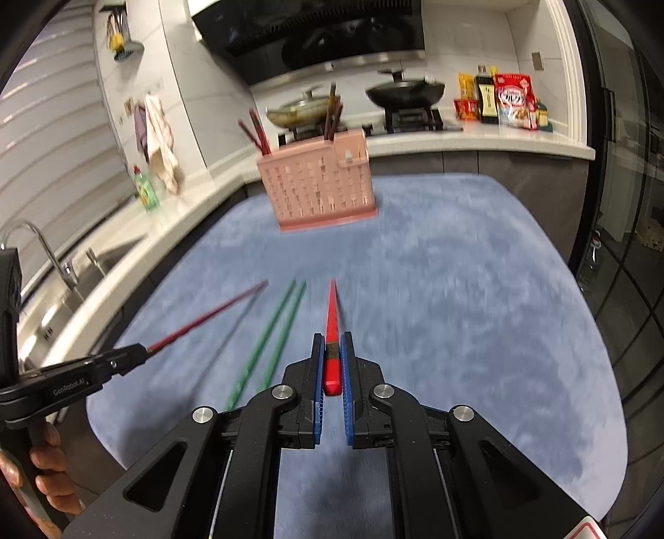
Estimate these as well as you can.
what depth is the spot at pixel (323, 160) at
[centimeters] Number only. 37.4
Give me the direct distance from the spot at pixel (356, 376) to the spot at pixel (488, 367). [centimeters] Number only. 17.1
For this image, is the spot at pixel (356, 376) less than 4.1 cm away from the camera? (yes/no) No
